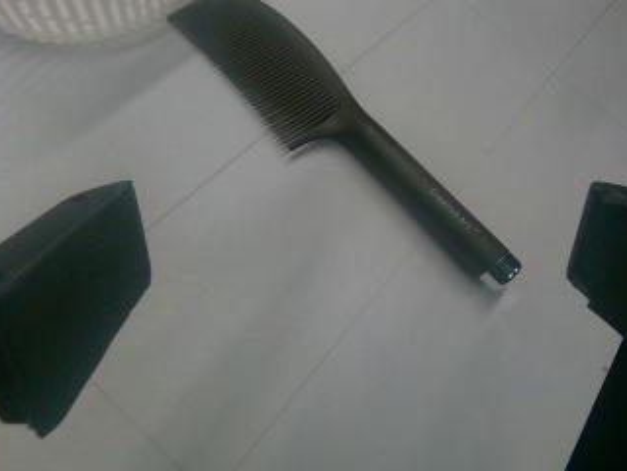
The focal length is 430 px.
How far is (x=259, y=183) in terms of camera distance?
203 millimetres

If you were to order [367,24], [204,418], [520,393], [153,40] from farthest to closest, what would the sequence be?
[367,24]
[153,40]
[520,393]
[204,418]

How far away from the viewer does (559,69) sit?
0.897 ft

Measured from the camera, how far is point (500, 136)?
0.241 metres

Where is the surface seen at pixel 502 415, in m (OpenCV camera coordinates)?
(0.082, 0.078, 0.180)

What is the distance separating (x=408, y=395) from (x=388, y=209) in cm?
8.7

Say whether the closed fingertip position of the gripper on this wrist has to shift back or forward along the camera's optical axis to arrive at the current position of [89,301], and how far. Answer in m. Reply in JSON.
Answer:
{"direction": "back", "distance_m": 0.036}

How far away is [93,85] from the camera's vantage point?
8.16 inches

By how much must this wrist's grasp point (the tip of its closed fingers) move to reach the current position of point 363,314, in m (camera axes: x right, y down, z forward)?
(0.013, 0.040, 0.079)

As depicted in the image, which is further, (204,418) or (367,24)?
(367,24)

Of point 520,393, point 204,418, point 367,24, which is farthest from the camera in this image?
point 367,24

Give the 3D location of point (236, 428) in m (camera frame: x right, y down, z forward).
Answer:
(-0.029, 0.073, 0.161)

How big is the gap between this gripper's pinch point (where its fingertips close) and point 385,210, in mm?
105

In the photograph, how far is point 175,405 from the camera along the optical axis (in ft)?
0.527

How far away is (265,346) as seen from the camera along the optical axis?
175 mm

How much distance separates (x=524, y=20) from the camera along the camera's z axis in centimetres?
28.6

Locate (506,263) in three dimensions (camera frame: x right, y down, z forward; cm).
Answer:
(8.6, 1.3, 18.6)

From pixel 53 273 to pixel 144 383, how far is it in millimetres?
113

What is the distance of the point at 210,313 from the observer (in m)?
0.176

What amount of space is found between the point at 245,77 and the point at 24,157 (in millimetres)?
108

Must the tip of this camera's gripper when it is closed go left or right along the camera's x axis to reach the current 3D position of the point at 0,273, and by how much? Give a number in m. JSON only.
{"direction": "left", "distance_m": 0.051}

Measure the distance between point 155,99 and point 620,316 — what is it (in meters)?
0.207

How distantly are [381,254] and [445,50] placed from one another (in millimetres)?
147

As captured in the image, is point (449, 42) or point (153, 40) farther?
point (449, 42)

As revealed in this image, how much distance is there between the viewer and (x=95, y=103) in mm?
204

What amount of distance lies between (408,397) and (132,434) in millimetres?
107

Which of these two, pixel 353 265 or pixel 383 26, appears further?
pixel 383 26
